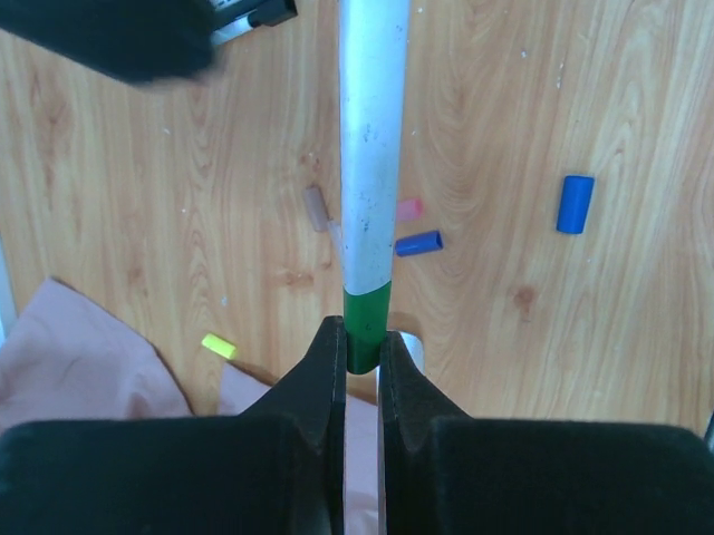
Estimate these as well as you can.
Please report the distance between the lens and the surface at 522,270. I'd estimate 298 millimetres.
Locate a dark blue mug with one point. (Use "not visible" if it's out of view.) not visible
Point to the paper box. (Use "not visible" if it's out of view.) not visible
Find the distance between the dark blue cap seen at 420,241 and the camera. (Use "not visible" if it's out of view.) Looks like 314 millimetres.
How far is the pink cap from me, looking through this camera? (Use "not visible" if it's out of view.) Estimated at 316 millimetres.
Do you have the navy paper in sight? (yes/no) no
